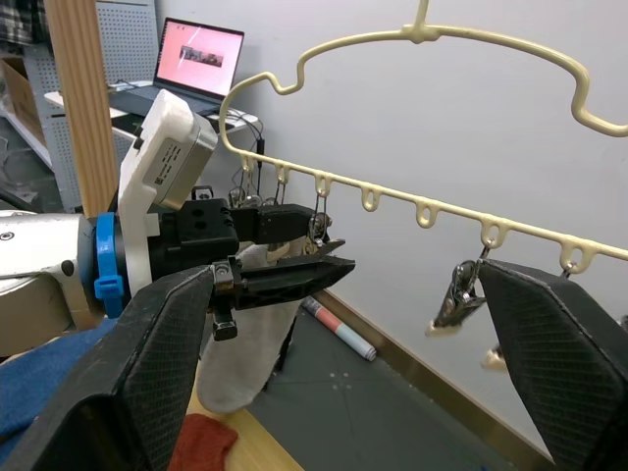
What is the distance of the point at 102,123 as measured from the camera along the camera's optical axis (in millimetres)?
439

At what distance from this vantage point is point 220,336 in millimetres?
182

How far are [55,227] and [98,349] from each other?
0.134 meters

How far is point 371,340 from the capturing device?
1.191m

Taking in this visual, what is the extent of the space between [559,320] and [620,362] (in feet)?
0.040

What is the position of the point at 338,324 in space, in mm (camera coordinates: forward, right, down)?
(1204, 75, 285)

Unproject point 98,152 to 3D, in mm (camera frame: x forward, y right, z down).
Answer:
(444, -252, -94)

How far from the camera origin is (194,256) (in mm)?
186

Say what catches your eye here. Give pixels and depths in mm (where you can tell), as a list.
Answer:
- light grey sock [245,372]
- laptop [200,58]: 1213 mm

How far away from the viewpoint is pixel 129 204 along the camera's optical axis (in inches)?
6.57

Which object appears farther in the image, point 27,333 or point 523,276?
point 27,333

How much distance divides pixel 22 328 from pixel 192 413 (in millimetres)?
219

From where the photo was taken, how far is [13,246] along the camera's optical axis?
0.526 feet

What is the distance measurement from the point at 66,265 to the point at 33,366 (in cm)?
25.1

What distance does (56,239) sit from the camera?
167 mm

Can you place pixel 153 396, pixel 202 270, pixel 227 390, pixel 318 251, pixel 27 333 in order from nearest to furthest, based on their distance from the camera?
1. pixel 153 396
2. pixel 202 270
3. pixel 27 333
4. pixel 318 251
5. pixel 227 390

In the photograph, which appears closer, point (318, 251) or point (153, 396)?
point (153, 396)

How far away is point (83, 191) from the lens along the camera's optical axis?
449 millimetres
